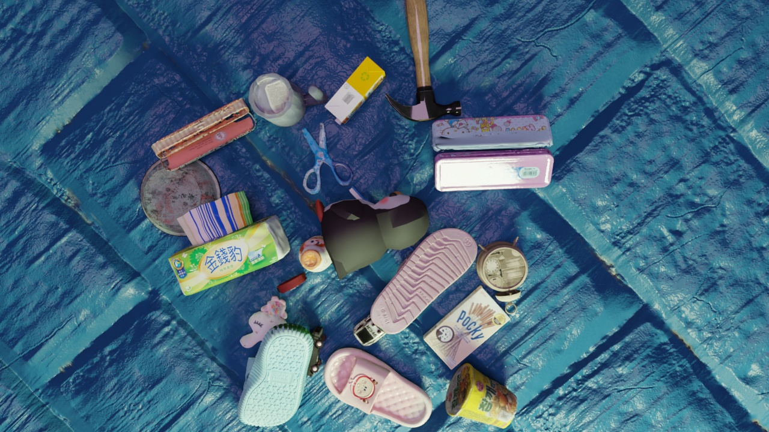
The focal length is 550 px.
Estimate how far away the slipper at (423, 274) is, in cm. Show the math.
Edges: (374, 324), (467, 232)
True span across the view ≈ 24.1 cm
Span in pixels = √((467 − 374)² + (324 − 232)²) = 131 px
Depth = focal length × true span ÷ span in pixels = 550 × 24.1 ÷ 131 = 101.2 cm
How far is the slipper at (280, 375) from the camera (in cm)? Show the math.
Edges: (291, 324), (262, 427)
True span across the view ≈ 19.9 cm
Span in pixels = √((291 − 262)² + (427 − 324)²) = 107 px
Depth = focal length × true span ÷ span in pixels = 550 × 19.9 ÷ 107 = 102.3 cm
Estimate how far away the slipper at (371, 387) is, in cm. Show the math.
Edges: (325, 363), (430, 415)
True span across the view ≈ 22.1 cm
Span in pixels = √((430 − 325)² + (415 − 363)²) = 117 px
Depth = focal length × true span ÷ span in pixels = 550 × 22.1 ÷ 117 = 103.9 cm
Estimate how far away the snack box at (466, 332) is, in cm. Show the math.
Edges: (435, 353), (495, 301)
True span across the view ≈ 15.0 cm
Span in pixels = √((495 − 435)² + (353 − 301)²) = 79 px
Depth = focal length × true span ÷ span in pixels = 550 × 15.0 ÷ 79 = 104.4 cm
